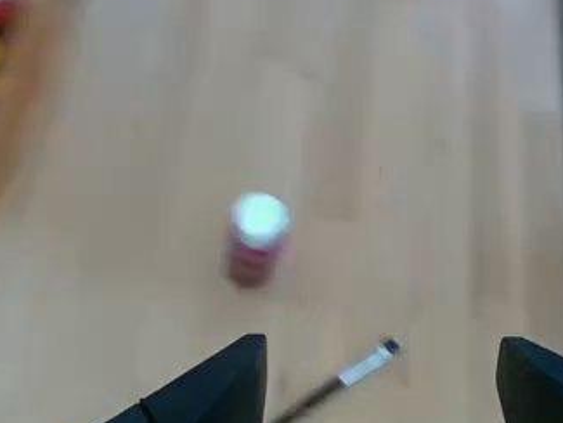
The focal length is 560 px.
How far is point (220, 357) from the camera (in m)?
0.093
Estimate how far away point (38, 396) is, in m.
0.351
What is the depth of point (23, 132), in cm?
39.8
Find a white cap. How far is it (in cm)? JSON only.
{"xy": [260, 212], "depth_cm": 31.2}
